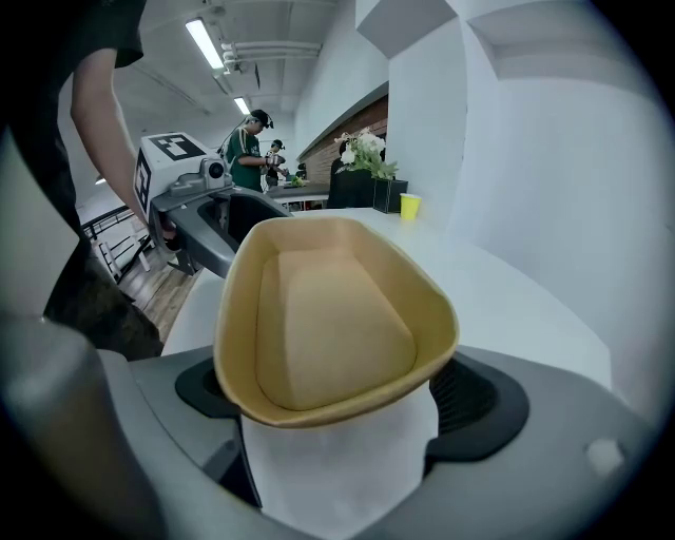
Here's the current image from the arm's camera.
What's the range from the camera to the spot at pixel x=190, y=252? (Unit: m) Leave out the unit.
0.103
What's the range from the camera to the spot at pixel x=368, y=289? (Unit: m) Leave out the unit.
0.135
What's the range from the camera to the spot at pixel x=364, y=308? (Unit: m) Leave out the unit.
0.124
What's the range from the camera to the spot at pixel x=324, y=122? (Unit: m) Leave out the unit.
1.459
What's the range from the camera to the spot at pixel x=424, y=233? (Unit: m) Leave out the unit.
0.389
